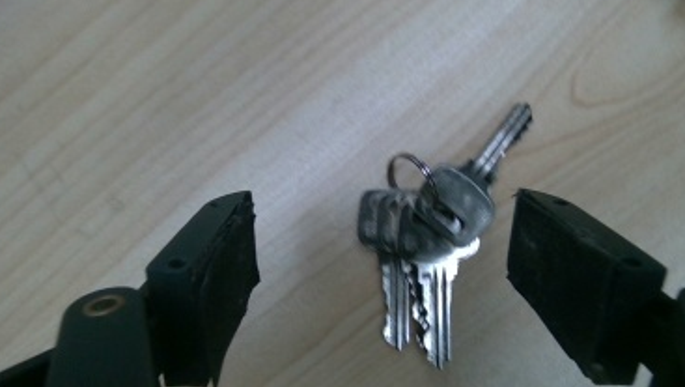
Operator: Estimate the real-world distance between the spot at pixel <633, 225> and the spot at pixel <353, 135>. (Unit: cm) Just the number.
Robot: 9.3
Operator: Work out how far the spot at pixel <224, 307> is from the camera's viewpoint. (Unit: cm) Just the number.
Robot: 8.0
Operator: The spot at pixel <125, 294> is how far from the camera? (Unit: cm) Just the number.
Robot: 6.7
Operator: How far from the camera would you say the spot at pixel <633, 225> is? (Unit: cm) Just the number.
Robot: 12.6
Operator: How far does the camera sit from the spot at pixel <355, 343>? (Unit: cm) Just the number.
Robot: 13.2
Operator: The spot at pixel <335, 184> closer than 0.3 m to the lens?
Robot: Yes
